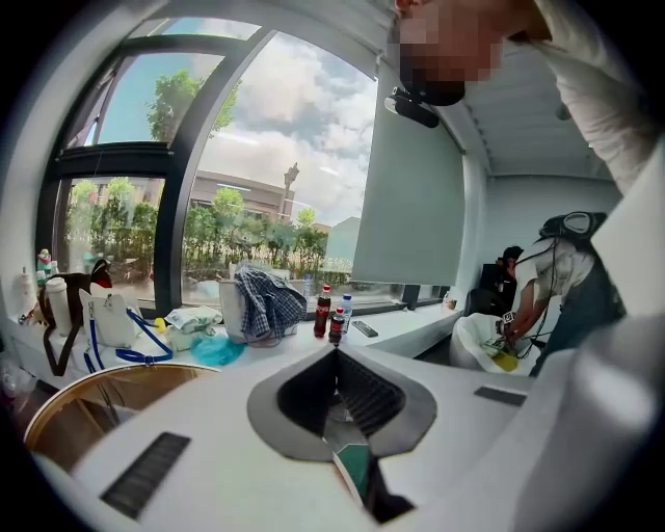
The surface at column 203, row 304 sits 24.3 in from the camera.
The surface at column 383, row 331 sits 32.3 in from the camera.
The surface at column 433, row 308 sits 56.5 in from the camera.
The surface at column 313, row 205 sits 30.7 in from the camera.
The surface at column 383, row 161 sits 31.9 in from the camera.
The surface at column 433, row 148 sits 42.4 in from the camera.
